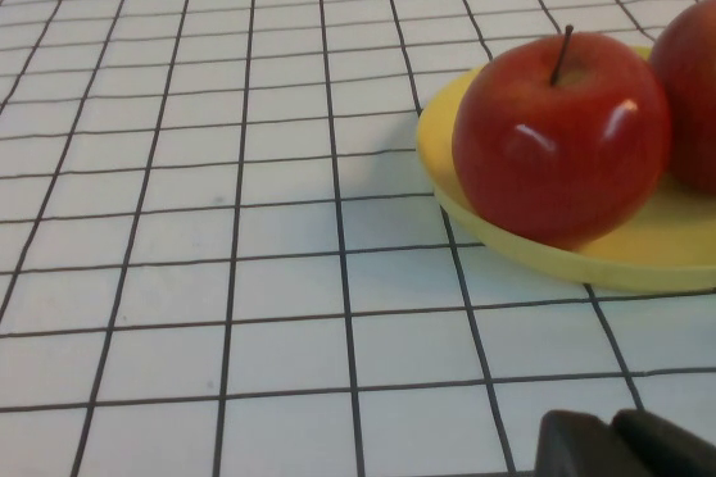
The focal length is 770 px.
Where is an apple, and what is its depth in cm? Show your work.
Position in the image: (560, 141)
Endpoints: (521, 45), (604, 232)
Apparent span = √((604 - 521)² + (232 - 45)²) = 205 px
True span ≈ 8.1 cm
Depth = focal length × true span / apparent span = 770 × 8.1 / 205 = 30.4 cm
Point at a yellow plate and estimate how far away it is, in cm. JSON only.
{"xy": [662, 250], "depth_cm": 32.1}
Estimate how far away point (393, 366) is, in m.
0.290
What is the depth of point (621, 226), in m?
0.335
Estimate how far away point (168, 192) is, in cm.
38.8
